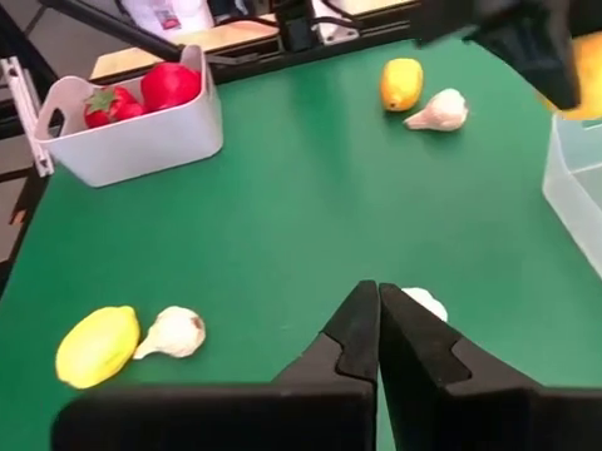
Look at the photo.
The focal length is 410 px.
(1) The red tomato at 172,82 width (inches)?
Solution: I'd put it at 1.8 in.
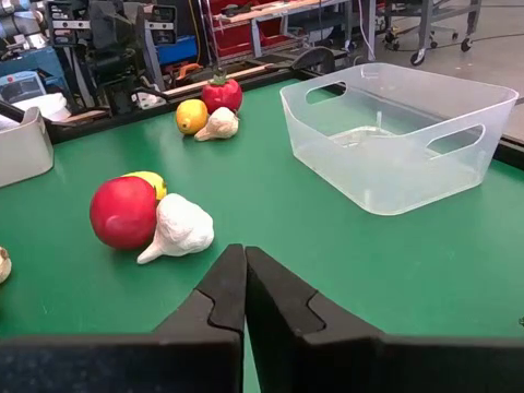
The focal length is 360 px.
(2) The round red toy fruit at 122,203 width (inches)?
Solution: I'd put it at 2.3 in.
